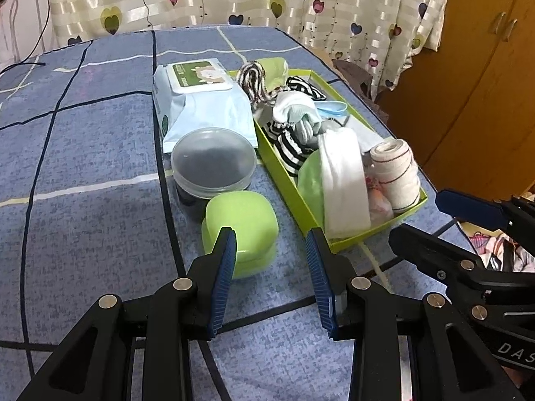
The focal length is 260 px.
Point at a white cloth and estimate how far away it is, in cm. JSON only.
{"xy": [343, 175], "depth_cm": 23.2}
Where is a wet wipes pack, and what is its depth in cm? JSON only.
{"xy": [195, 95], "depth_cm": 23.4}
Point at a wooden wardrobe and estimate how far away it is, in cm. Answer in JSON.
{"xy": [481, 113], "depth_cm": 68.2}
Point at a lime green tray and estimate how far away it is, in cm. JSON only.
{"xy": [301, 213], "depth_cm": 22.6}
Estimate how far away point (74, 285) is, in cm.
15.2
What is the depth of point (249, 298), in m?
0.19
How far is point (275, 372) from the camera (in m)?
0.15
